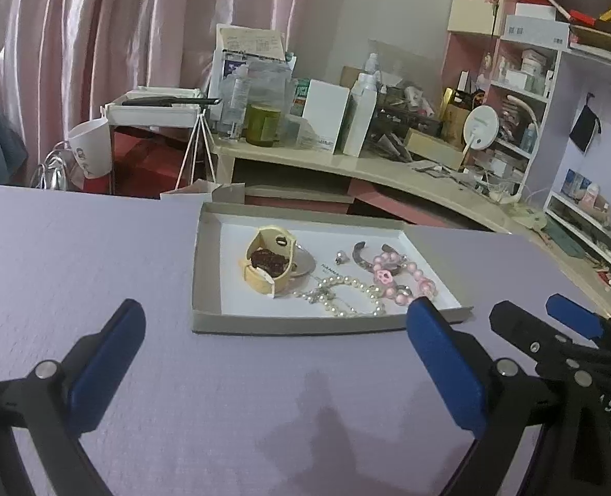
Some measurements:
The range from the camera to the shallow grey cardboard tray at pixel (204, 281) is 300 millimeters.
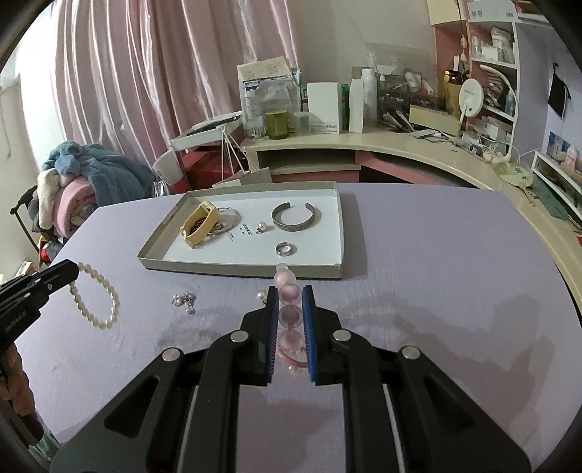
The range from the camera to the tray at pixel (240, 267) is 256 millimeters.
